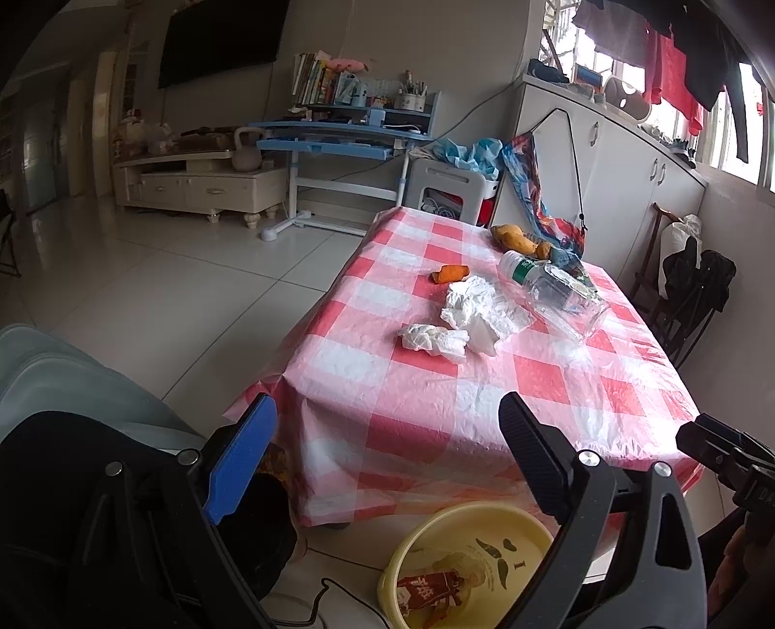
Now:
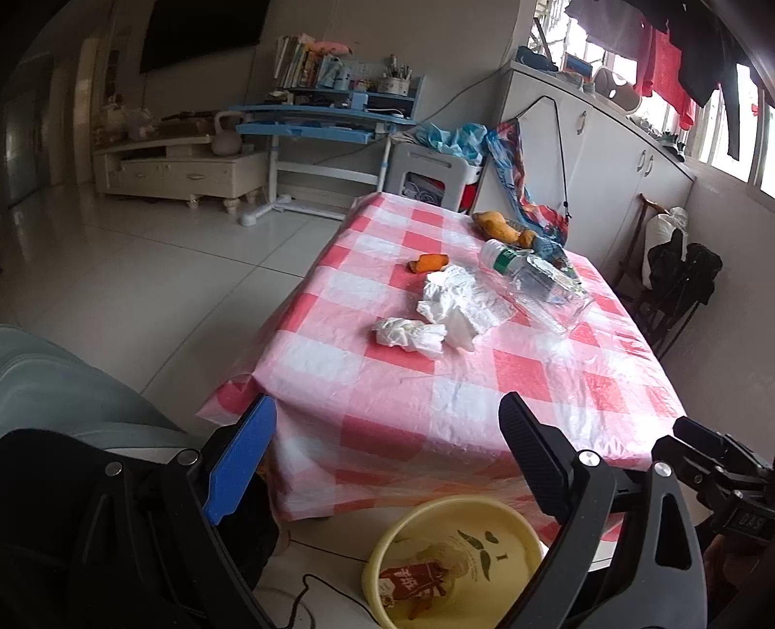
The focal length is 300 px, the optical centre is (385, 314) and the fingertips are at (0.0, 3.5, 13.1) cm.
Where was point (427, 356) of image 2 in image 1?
[451, 360]
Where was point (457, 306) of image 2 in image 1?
[478, 313]
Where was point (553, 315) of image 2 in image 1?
[571, 323]
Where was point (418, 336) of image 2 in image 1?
[442, 341]
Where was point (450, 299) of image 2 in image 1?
[471, 307]
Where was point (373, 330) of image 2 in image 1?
[399, 335]
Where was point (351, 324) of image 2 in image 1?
[377, 331]
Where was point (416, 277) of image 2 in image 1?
[438, 287]
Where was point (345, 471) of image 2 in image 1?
[368, 475]
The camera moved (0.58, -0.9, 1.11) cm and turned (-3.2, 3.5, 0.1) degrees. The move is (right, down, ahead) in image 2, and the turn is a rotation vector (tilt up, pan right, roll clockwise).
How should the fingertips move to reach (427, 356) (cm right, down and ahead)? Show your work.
In image 1: (451, 360)
Lens distortion: too large to triangulate
Depth by eye ≈ 23.9 cm
Right of the camera = (x − centre x) × depth / focal length = (427 − 385) × 23.9 / 300 = 3.3 cm
Down from the camera = (y − centre y) × depth / focal length = (356 − 314) × 23.9 / 300 = 3.3 cm
Offset = (right, down, depth) − fingertips = (3.3, 3.3, 23.9) − (0.0, 3.5, 13.1) = (3.3, -0.2, 10.8) cm
Would the fingertips close on that exact spot? no
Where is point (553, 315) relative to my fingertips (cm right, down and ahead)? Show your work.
In image 1: (571, 323)
Lens distortion: too large to triangulate
Depth by eye ≈ 30.9 cm
Right of the camera ≈ 19.6 cm
Down from the camera ≈ 0.1 cm
Offset = (right, down, depth) − fingertips = (19.6, 0.1, 30.9) − (0.0, 3.5, 13.1) = (19.6, -3.4, 17.8) cm
Would the fingertips close on that exact spot? no
